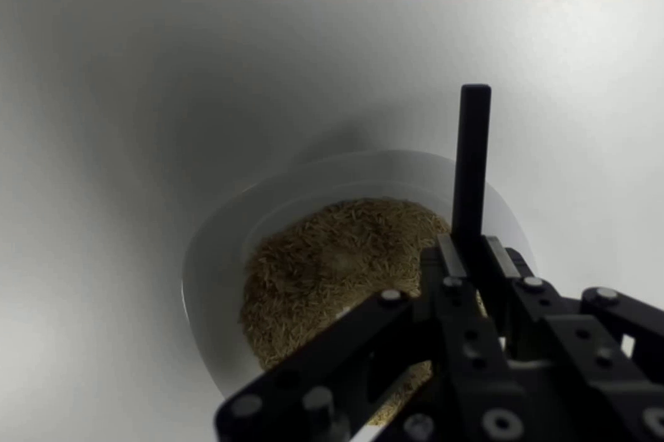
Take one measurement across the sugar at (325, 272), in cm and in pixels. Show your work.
Actual size ≈ 14.7 cm
Opposite edges: (241, 314), (440, 217)
Size in pixels = √((440 - 241)² + (314 - 217)²) = 221 px
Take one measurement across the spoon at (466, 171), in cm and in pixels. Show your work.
Actual size ≈ 1.1 cm
Opposite edges: (454, 171), (485, 173)
Size in pixels = √((485 - 454)² + (173 - 171)²) = 31 px
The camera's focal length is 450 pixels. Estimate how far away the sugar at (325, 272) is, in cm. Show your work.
Distance from the camera = focal length × actual size / size in pixels = 450 × 14.7 / 221 = 29.9 cm
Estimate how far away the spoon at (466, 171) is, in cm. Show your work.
Distance from the camera = focal length × actual size / size in pixels = 450 × 1.1 / 31 = 16.0 cm
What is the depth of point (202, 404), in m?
0.34
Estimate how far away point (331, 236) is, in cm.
29.1
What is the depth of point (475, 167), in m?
0.16
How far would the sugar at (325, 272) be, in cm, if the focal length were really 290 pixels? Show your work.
Distance from the camera = focal length × actual size / size in pixels = 290 × 14.7 / 221 = 19.3 cm
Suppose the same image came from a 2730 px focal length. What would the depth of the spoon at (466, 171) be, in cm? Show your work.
Distance from the camera = focal length × actual size / size in pixels = 2730 × 1.1 / 31 = 96.9 cm
